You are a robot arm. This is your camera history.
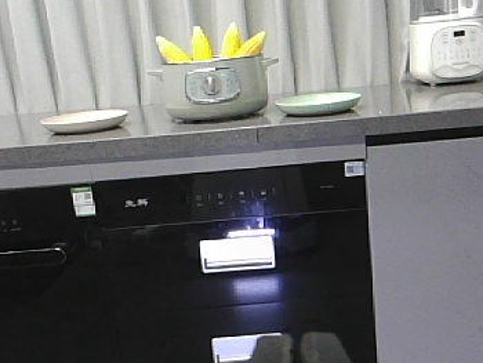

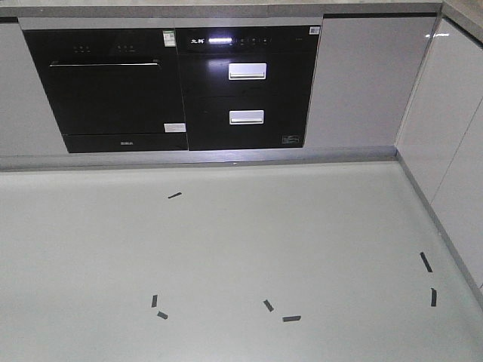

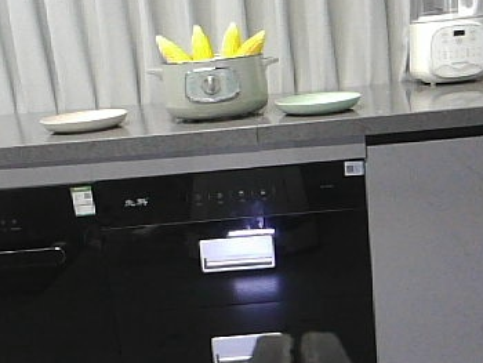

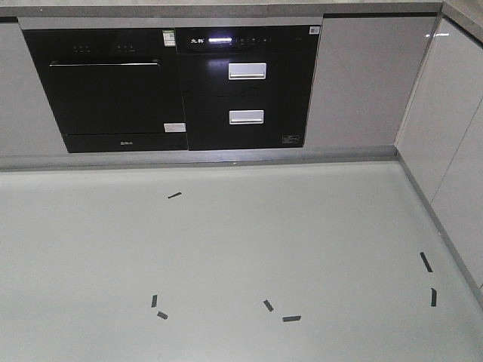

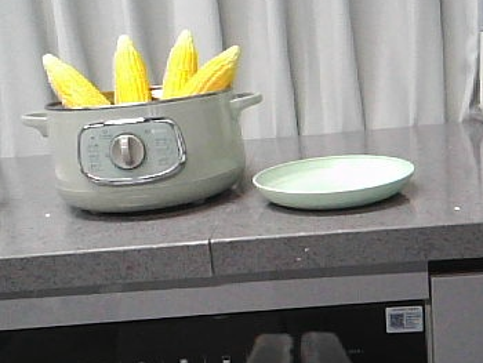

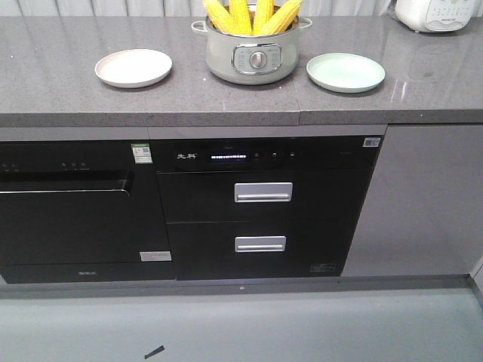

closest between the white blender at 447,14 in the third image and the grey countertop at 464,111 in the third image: The grey countertop
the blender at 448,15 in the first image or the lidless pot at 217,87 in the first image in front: The lidless pot
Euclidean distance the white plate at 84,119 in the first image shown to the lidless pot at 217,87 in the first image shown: 0.37 metres
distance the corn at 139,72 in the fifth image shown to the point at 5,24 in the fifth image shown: 0.49 metres
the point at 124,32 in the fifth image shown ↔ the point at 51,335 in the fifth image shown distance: 0.70 metres
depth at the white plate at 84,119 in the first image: 1.67 metres
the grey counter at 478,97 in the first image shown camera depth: 1.53 metres
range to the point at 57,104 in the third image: 2.13 metres
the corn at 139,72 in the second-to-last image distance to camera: 0.98 metres
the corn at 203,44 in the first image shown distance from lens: 1.69 metres
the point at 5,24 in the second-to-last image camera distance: 1.34 metres
